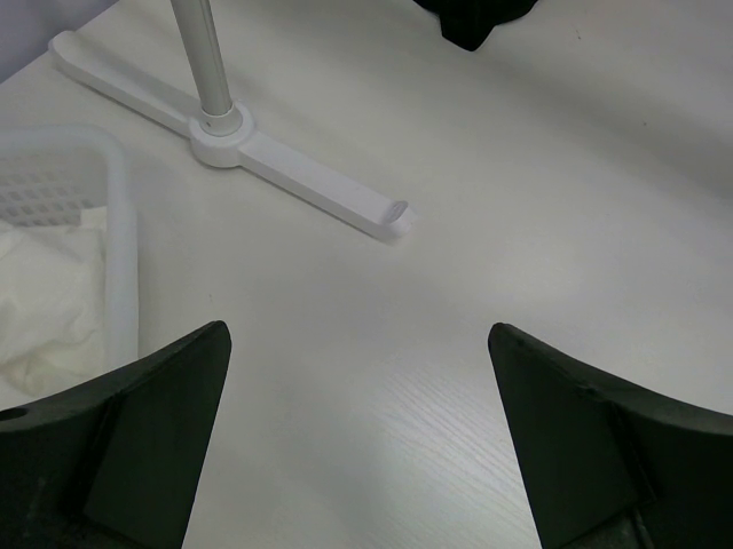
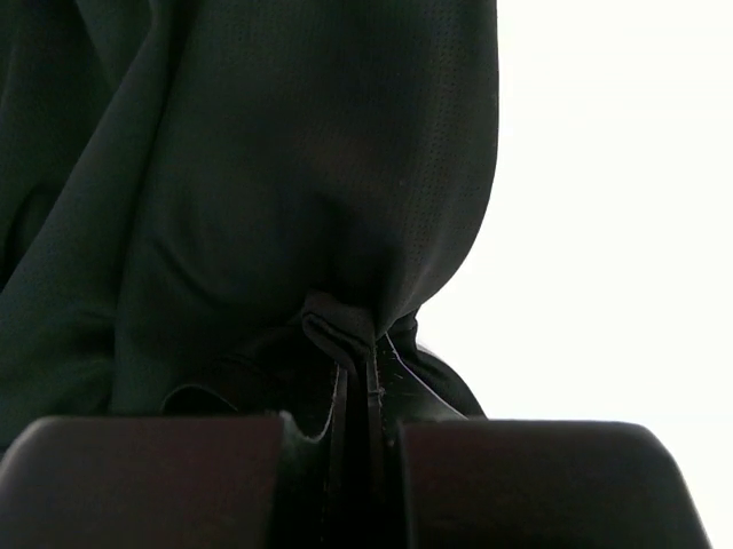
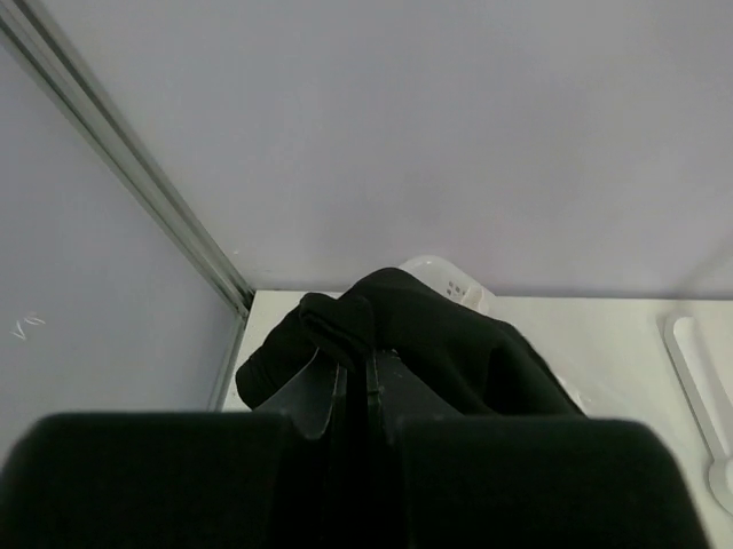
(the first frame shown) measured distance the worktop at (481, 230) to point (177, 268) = 10.1 inches
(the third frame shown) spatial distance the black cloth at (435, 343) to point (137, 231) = 17.5 inches
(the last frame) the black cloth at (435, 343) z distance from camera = 5.2 inches
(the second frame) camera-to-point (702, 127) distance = 5.1 inches
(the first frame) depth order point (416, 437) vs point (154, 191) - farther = Point (154, 191)
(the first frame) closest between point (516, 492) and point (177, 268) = Point (516, 492)
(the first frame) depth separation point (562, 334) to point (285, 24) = 4.2 inches
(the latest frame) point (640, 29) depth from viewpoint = 11.7 inches
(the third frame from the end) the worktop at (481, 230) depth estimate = 15.2 inches
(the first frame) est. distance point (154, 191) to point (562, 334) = 14.3 inches
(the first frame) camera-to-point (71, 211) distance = 12.8 inches
